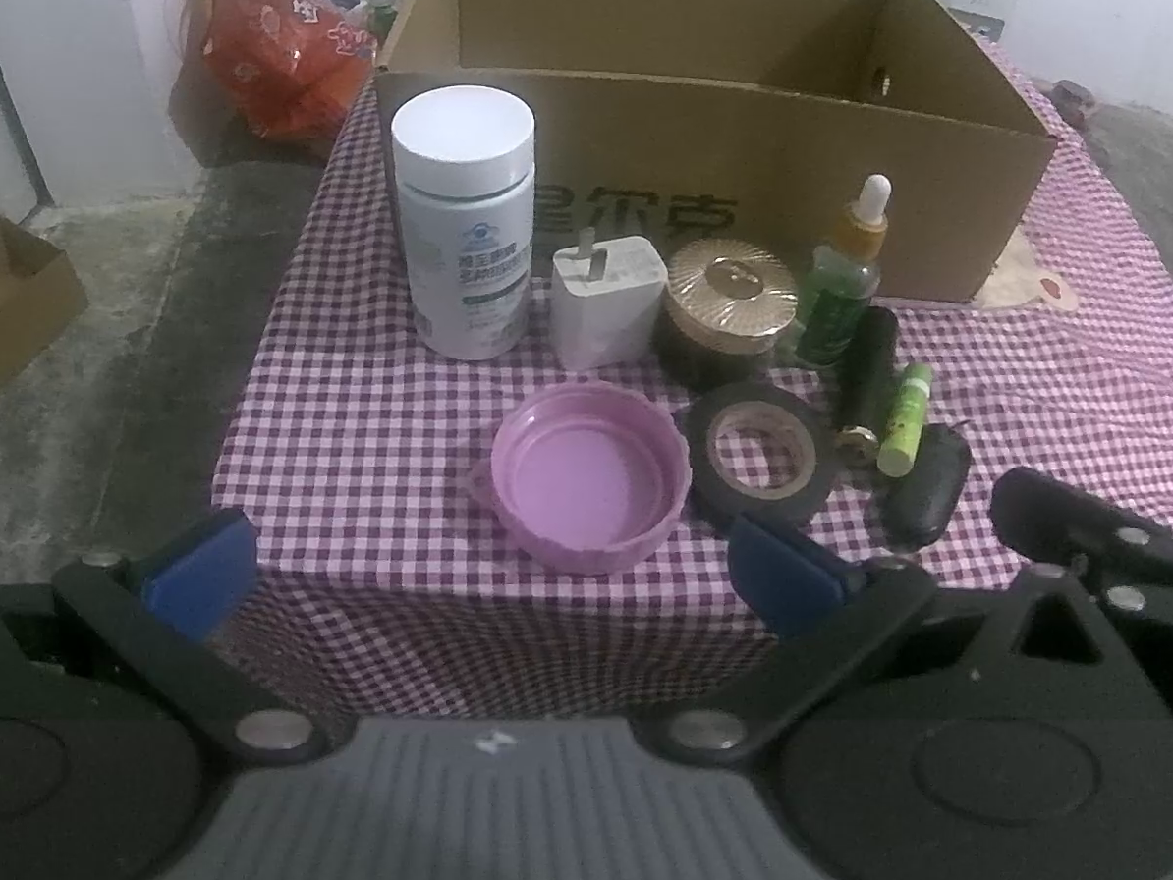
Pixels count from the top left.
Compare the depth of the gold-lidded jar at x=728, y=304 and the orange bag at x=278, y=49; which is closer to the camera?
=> gold-lidded jar
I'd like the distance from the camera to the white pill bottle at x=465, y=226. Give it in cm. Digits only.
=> 27.0
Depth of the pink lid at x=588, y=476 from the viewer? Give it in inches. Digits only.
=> 11.2
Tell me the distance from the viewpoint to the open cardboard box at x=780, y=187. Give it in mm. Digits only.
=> 309
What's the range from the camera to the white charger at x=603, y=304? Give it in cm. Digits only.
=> 30.0
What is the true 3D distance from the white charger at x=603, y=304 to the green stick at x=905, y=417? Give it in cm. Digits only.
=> 14.5
